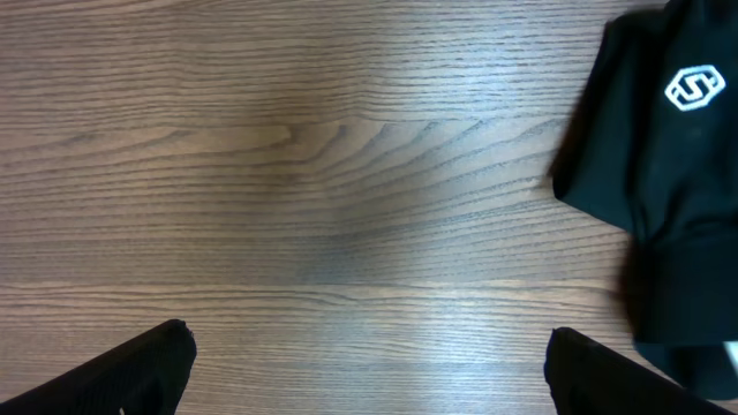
The black cloth at (647, 174) sits 252 millimeters from the gripper's fingertips.
